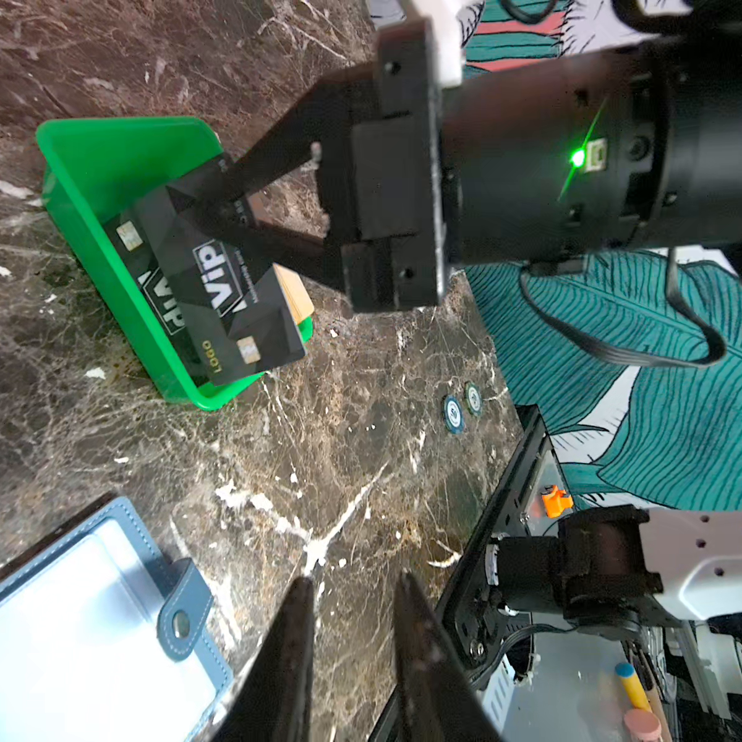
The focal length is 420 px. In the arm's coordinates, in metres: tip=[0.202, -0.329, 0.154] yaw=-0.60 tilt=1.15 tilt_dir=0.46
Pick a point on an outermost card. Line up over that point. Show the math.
Outermost card: pixel (231, 302)
Spot straight below the gripper: (109, 590)
Error right in the image ≈ 0.005 m
Error up in the image ≈ 0.109 m
Image right, in the arm's axes = (cos(yaw), sin(yaw)) = (cos(-0.60), sin(-0.60)) = (0.825, -0.565)
Image up, in the arm's axes = (-sin(yaw), cos(yaw)) = (0.565, 0.825)
Move = error right · image right + error up · image up = 0.005 · (0.825, -0.565) + 0.109 · (0.565, 0.825) = (0.066, 0.087) m
Target = tip + move = (0.202, -0.329) + (0.066, 0.087) = (0.268, -0.242) m
Distance to move = √(0.066² + 0.087²) = 0.109 m
Already lined up (within 0.02 m)? 0.109 ≥ 0.02, so no
